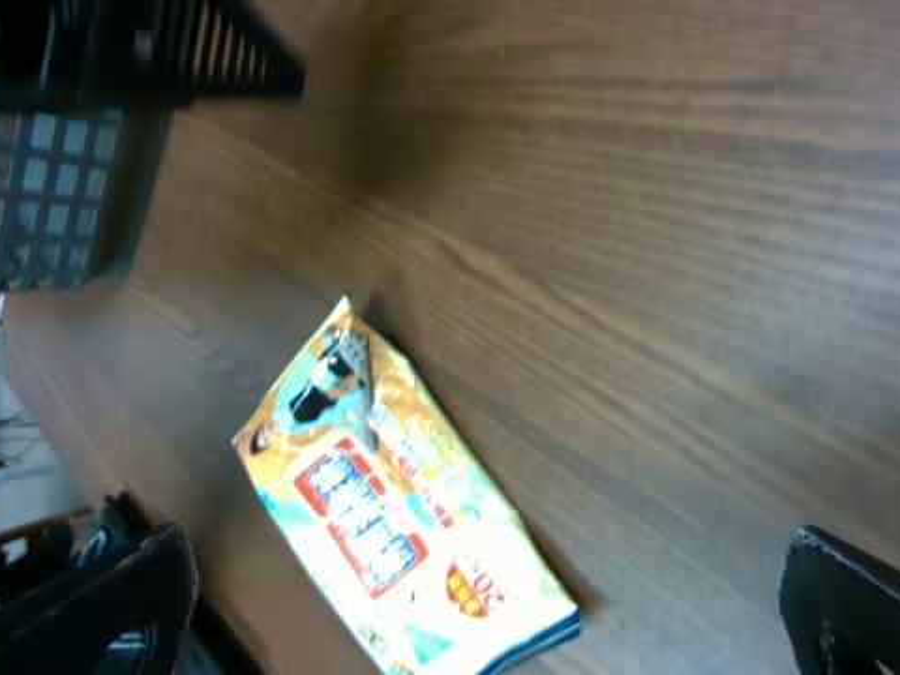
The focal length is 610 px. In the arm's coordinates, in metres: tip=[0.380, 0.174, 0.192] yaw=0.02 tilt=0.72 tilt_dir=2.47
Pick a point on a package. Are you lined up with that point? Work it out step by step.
Package: at (396, 516)
Spot straight below the gripper: (747, 418)
Offset right in the picture ≈ -0.180 m
Offset up in the picture ≈ -0.066 m
Picture right, in the arm's axes = (cos(yaw), sin(yaw)) = (cos(0.02), sin(0.02)) = (1.000, 0.020)
Picture up, in the arm's axes = (-sin(yaw), cos(yaw)) = (-0.020, 1.000)
Move = offset right × picture right + offset up × picture up = -0.180 × (1.000, 0.020) + (-0.066) × (-0.020, 1.000) = (-0.179, -0.070) m
New position = tip + move = (0.380, 0.174) + (-0.179, -0.070) = (0.201, 0.104) m
Distance to move = √((-0.179)² + (-0.070)²) = 0.192 m
Lined up (within 0.02 m)? 0.192 ≥ 0.02, so no
